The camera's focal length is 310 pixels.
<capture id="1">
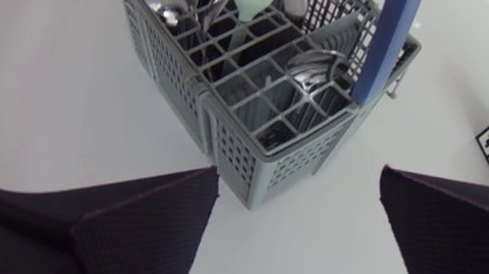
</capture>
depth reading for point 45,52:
12 inches.
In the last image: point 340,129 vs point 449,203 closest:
Point 449,203.
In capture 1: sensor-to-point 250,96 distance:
6 inches.
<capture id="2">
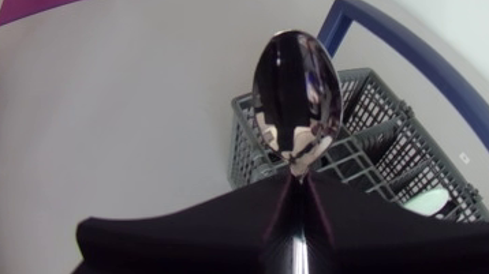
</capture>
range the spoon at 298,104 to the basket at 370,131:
7 inches.
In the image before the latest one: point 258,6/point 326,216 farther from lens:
Point 326,216.
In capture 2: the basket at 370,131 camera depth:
10 inches.
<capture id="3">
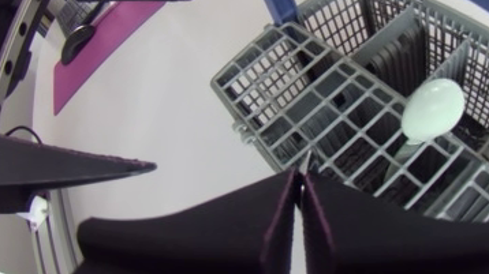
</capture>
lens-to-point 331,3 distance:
8 inches.
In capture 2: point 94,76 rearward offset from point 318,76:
12 inches.
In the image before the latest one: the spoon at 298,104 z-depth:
4 inches.
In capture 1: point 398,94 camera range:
12 inches.
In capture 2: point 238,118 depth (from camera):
9 inches.
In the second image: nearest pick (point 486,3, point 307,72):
Point 307,72.
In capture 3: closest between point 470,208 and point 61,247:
Point 470,208.
